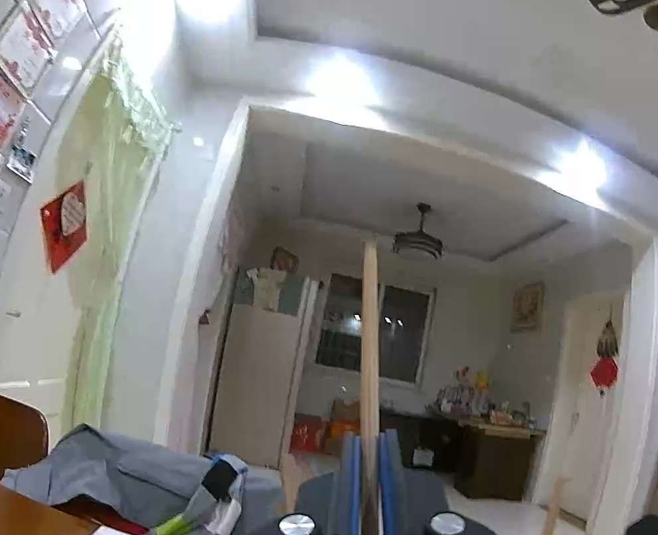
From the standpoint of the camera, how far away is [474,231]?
14.048ft

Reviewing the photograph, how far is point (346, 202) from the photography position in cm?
457.9

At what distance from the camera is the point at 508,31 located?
5.536 feet

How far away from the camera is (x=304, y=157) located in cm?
372.0

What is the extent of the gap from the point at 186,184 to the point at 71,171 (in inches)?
44.33

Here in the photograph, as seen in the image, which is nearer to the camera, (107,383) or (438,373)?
(107,383)

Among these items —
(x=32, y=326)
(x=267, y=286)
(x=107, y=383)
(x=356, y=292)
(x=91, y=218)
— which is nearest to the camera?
(x=32, y=326)

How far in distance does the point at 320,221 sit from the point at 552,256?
2828 mm

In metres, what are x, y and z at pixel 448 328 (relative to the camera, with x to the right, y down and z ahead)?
(1.483, 0.738, 4.868)

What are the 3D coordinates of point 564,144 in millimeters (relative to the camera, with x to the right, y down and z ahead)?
(1473, -861, 2242)

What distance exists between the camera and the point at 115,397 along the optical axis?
2.34m

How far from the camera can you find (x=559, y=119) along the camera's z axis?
6.869 ft

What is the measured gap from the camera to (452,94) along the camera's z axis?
90.25 inches

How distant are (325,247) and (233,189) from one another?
85.05 inches

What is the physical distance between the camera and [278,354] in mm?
4042

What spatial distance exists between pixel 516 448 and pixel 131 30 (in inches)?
174.12

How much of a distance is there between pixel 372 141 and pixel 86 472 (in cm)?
269.1

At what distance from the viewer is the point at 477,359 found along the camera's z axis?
475.6 cm

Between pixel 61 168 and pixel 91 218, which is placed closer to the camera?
pixel 61 168

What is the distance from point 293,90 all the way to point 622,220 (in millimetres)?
2557

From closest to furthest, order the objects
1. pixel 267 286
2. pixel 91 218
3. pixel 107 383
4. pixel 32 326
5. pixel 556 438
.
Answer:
pixel 32 326 < pixel 91 218 < pixel 107 383 < pixel 556 438 < pixel 267 286

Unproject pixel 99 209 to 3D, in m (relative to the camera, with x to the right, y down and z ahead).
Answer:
(-1.300, -0.381, 2.045)

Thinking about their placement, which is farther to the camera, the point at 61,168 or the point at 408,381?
the point at 408,381
